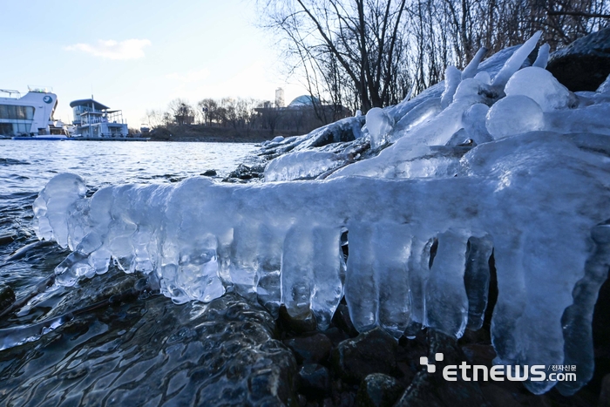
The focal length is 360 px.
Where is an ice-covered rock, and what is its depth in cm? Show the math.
Position in the image: (301, 166)
Opposite edges: (265, 172), (343, 158)
Apparent size = sqrt((343 - 265)^2 + (172 - 158)^2) = 79 px
Real size ≈ 34.9 cm
Depth = focal length * real size / apparent size = 360 * 34.9 / 79 = 159.0 cm
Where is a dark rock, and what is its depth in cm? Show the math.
Position in the image: (366, 356)
Opposite edges: (335, 366), (397, 344)
Apparent size = sqrt((397 - 335)^2 + (366 - 344)^2) = 66 px
Real size ≈ 12.6 cm
Depth = focal length * real size / apparent size = 360 * 12.6 / 66 = 68.7 cm
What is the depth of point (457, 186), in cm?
66.4
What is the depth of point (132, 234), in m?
0.899
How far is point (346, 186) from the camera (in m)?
0.709
